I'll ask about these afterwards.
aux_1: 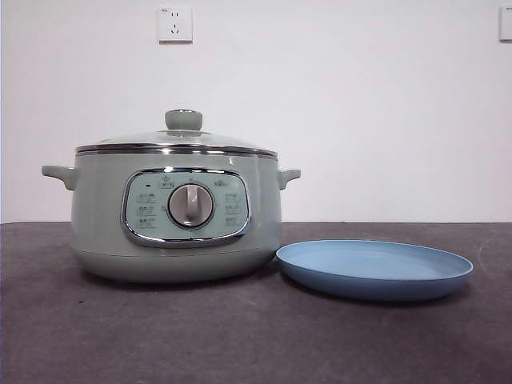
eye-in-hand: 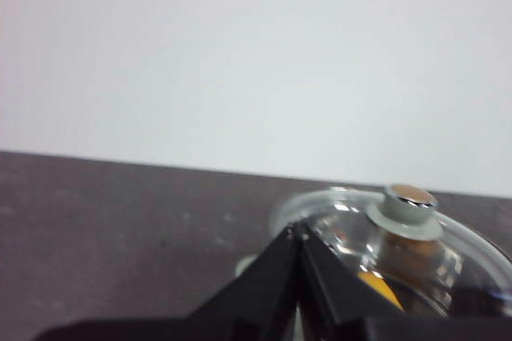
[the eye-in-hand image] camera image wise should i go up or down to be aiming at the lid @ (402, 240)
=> Down
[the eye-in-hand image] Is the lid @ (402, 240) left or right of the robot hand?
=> Right
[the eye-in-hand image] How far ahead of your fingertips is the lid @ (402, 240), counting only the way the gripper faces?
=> 0.196 m
